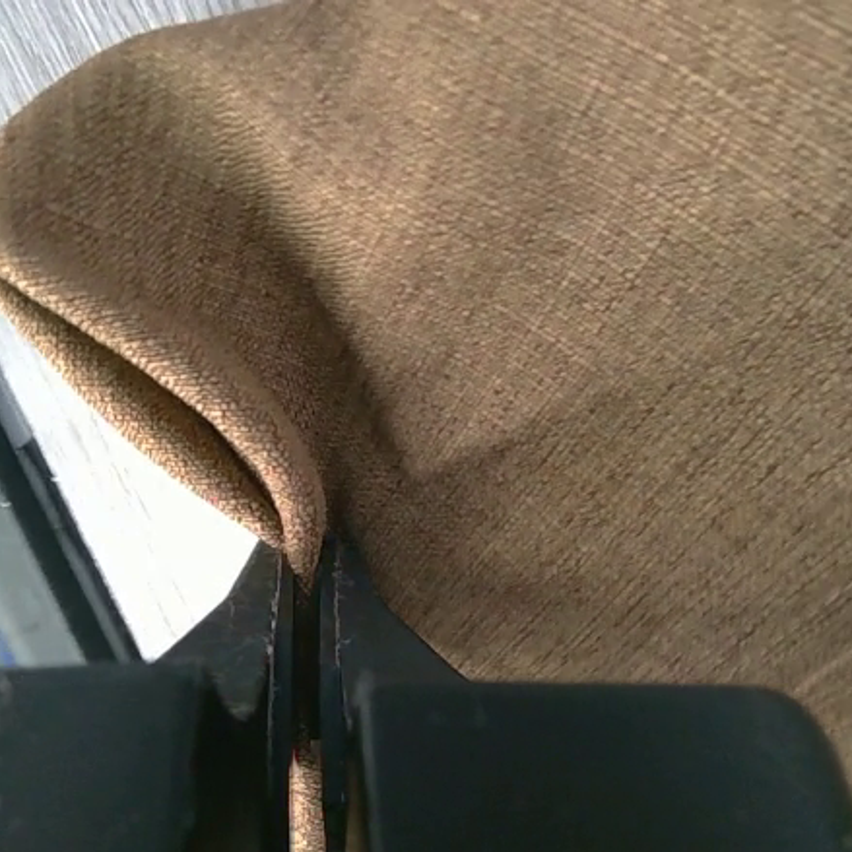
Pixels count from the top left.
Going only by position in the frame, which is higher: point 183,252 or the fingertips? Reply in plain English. Point 183,252 is higher in the frame.
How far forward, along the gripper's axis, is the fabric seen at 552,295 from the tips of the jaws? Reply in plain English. The fabric seen at 552,295 is 1.5 cm ahead.
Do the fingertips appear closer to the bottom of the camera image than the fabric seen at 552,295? Yes.
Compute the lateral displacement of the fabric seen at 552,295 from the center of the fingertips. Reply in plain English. Maybe 3.8 cm to the right.
